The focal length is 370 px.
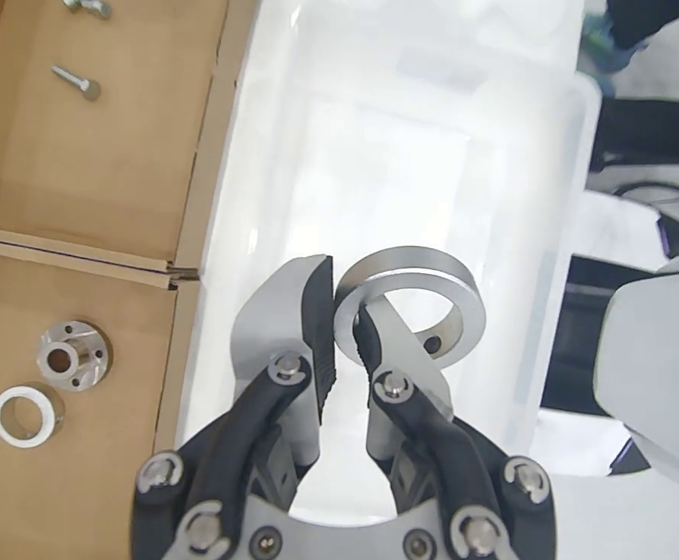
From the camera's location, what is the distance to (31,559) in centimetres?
27.9

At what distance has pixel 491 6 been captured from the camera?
321 mm

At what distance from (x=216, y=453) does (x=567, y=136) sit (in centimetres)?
29.8

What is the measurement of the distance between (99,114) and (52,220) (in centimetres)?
9.2

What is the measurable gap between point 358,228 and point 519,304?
0.528ft

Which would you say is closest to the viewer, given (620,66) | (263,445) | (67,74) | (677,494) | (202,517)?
(202,517)

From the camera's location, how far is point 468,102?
1.027 ft

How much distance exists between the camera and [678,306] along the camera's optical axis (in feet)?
0.99

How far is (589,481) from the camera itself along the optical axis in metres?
1.10

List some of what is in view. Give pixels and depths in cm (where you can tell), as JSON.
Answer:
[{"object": "white ring", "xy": [26, 415]}, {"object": "flanged hub", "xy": [71, 358], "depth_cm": 27.5}, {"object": "silver metal ring", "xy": [408, 303]}]

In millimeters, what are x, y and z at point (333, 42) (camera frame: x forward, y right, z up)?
(264, -5, 172)

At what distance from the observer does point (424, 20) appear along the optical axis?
31.3 centimetres

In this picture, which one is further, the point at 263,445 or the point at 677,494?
the point at 677,494

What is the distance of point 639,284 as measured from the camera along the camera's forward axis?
1.160 feet

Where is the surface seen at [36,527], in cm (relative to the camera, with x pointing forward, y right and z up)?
(28.0, -25.5, -20.8)

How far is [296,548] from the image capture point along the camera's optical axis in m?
0.06
